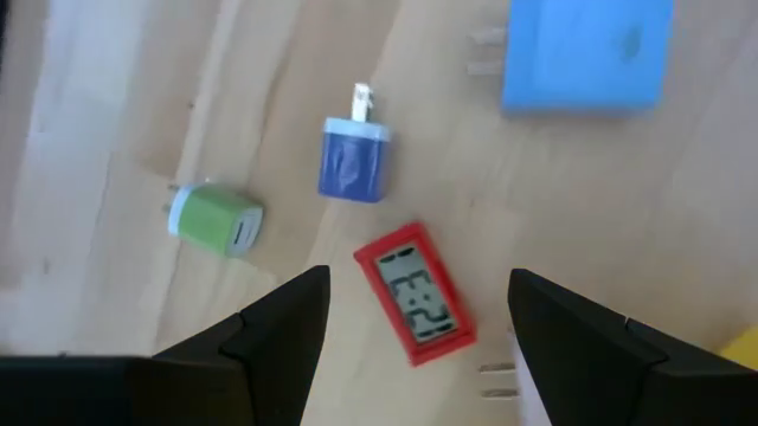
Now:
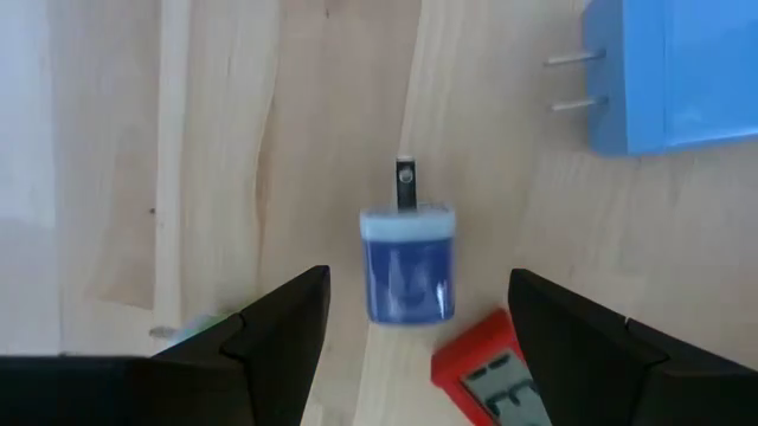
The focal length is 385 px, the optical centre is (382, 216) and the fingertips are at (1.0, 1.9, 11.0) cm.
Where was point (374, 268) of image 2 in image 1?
[328, 151]
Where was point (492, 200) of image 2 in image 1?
[426, 136]
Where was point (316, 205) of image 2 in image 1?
[305, 120]
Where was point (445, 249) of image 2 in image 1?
[380, 149]
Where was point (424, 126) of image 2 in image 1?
[388, 76]
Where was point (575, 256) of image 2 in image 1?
[477, 188]
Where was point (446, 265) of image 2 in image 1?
[377, 161]
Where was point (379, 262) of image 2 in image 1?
[332, 147]
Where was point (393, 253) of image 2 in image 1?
[343, 144]
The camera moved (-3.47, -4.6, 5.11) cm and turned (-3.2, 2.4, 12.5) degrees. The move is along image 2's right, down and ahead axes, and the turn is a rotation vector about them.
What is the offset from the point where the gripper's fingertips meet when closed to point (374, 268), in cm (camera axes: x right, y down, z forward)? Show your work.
Match in image 1: (328, 151)
Lens distortion: small
Without the rotation = (328, 151) rotated by (3.2, -2.4, -12.5) degrees = (296, 144)
Parallax in y = 144 - 268 = -124 px
Pixels from centre = 144 - 216 = -72 px
Depth = (focal length × move down - pixels from centre × move ahead) / parallax = (385 × (-4.6) - (-72) × 5.11) / (-124) = (-1771 - (-367.92)) / (-124) = -1403.08 / (-124) = 11.3 cm
Right of the camera = (x - centre x) × depth / focal length = (374 - 382) × 11.3 / 385 = -0.2 cm
Down from the camera = (y - centre y) × depth / focal length = (268 - 216) × 11.3 / 385 = 1.5 cm
Offset = (right, down, depth) - fingertips = (-0.2, 1.5, 11.3) - (1.0, 1.9, 11.0) = (-1.2, -0.4, 0.3) cm
Would closing now pinch that exact spot? yes
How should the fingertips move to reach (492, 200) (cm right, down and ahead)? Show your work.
Match in image 1: (426, 136)
Lens distortion: small
Without the rotation = (426, 136) rotated by (3.2, -2.4, -12.5) degrees = (389, 108)
Parallax in x = 389 - 492 = -103 px
Pixels from centre = 389 - 382 = 7 px
Depth = (focal length × move right - pixels from centre × move ahead) / parallax = (385 × (-3.47) - 7 × 5.11) / (-103) = (-1335.95 - 35.77) / (-103) = -1371.72 / (-103) = 13.3 cm
Right of the camera = (x - centre x) × depth / focal length = (492 - 382) × 13.3 / 385 = 3.8 cm
Down from the camera = (y - centre y) × depth / focal length = (200 - 216) × 13.3 / 385 = -0.6 cm
Offset = (right, down, depth) - fingertips = (3.8, -0.6, 13.3) - (1.0, 1.9, 11.0) = (2.8, -2.5, 2.3) cm
Would closing now pinch that exact spot? no
